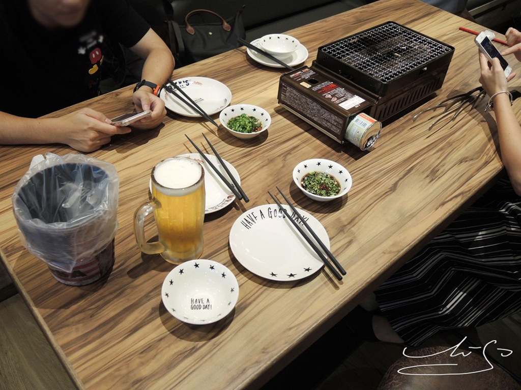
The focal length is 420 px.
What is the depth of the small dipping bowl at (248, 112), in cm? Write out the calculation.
Opposite edges: (219, 121), (271, 121)
True span ≈ 11.4 cm
Apparent span = 271 - 219 = 52 px
Distance = focal length × true span / apparent span = 420 × 11.4 / 52 = 92.1 cm
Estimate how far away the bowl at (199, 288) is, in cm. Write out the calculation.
Opposite edges: (160, 292), (239, 292)
True span ≈ 11.7 cm
Apparent span = 239 - 160 = 79 px
Distance = focal length × true span / apparent span = 420 × 11.7 / 79 = 62.2 cm
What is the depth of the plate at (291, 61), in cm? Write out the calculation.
Opposite edges: (245, 50), (308, 56)
True span ≈ 18.6 cm
Apparent span = √((308 - 245)² + (56 - 50)²) = 63 px
Distance = focal length × true span / apparent span = 420 × 18.6 / 63 = 124.0 cm
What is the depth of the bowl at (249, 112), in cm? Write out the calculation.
Opposite edges: (219, 121), (271, 121)
True span ≈ 11.3 cm
Apparent span = 271 - 219 = 52 px
Distance = focal length × true span / apparent span = 420 × 11.3 / 52 = 91.3 cm
